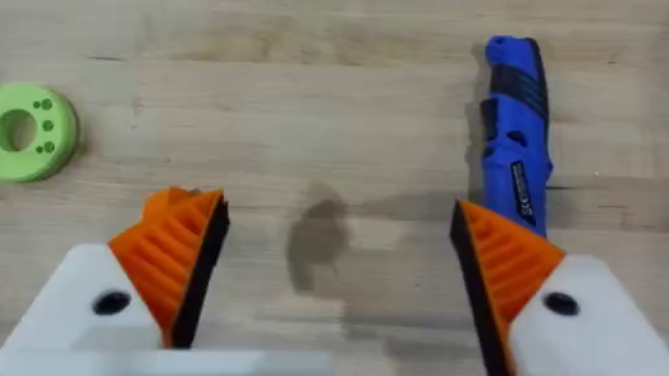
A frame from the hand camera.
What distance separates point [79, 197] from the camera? I'd estimate 0.415 m.
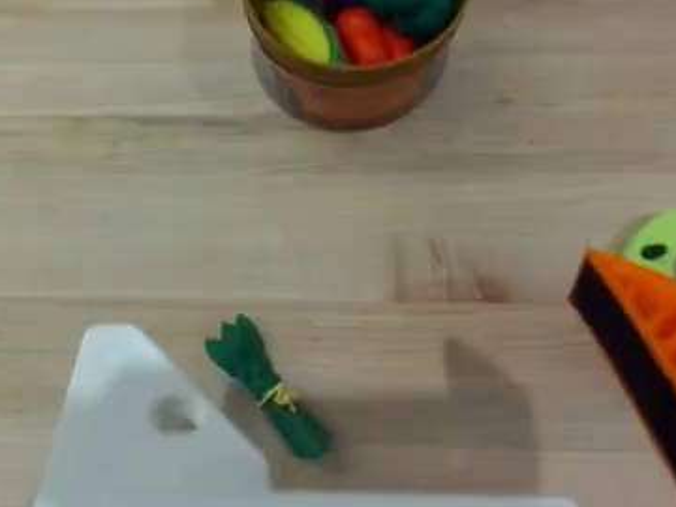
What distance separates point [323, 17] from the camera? I'd estimate 0.477 m.
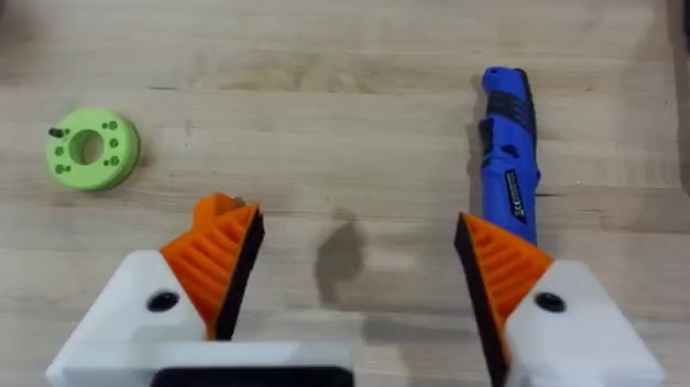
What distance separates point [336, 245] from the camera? I'd estimate 0.410 m.
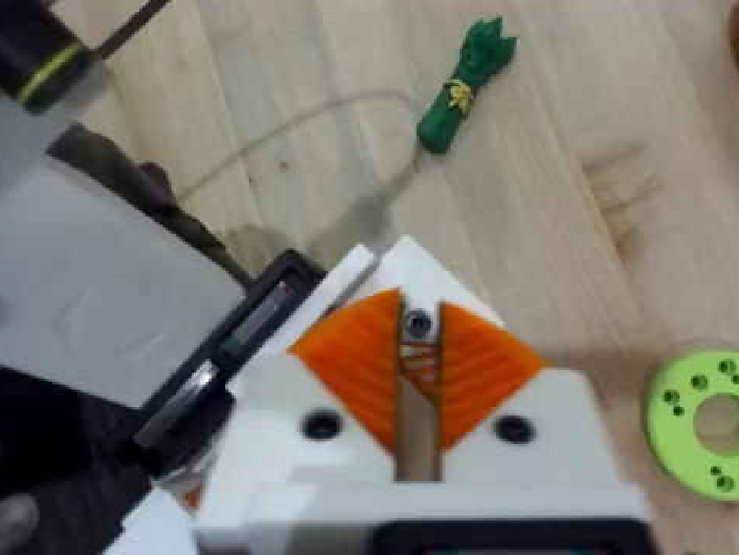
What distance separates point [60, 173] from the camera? I'd estimate 0.146 m.
